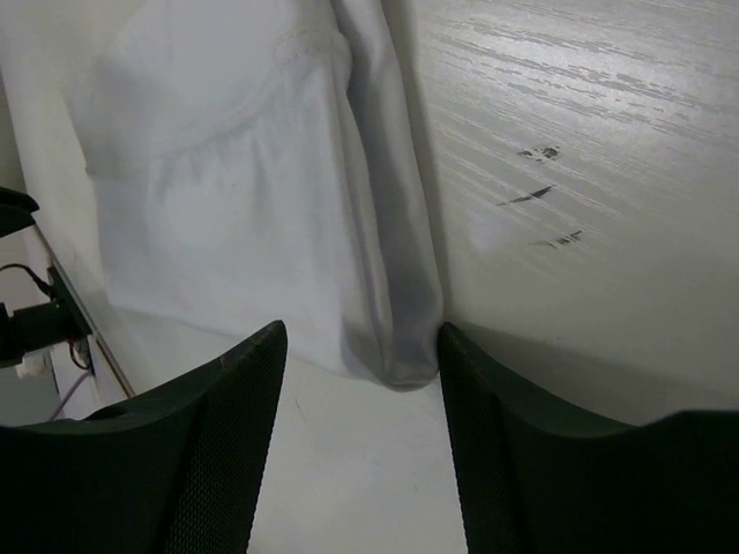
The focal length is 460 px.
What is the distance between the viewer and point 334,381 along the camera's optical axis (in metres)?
0.20

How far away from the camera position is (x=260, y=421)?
11.8cm

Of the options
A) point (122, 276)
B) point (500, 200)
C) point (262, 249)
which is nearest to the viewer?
point (500, 200)

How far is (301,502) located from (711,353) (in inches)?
9.10

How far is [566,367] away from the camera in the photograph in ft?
0.40

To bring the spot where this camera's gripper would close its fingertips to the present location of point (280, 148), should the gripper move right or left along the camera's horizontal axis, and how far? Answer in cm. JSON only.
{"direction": "left", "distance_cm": 3.3}

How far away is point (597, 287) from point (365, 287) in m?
0.07

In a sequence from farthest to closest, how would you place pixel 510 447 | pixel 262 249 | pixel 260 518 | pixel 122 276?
pixel 122 276, pixel 260 518, pixel 262 249, pixel 510 447

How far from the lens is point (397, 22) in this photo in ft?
0.44

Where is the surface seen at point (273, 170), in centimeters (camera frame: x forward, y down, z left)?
(18.1, -4.1, 4.3)

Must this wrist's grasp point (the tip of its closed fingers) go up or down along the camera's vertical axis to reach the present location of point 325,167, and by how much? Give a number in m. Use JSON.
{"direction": "up", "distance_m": 0.051}

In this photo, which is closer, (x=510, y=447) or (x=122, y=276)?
(x=510, y=447)

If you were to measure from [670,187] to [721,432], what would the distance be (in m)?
0.08

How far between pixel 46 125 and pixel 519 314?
590 mm

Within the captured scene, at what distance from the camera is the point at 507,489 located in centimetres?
7.1

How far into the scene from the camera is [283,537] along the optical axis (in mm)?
291

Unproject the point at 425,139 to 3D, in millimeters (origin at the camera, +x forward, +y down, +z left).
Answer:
(137, -41, -14)

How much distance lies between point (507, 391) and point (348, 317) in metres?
0.07

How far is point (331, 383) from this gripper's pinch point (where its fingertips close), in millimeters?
66

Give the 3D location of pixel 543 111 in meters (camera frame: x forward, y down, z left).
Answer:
(0.110, -0.040, -0.040)

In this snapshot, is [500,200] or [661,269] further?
[500,200]

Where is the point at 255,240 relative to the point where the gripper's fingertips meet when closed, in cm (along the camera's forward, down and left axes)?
(5.5, -3.4, 5.0)

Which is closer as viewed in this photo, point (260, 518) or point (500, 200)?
point (500, 200)

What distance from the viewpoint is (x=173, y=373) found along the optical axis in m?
0.38

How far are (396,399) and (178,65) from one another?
0.622 ft

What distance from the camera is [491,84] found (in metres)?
0.12

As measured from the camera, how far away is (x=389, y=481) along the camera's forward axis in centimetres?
19.2
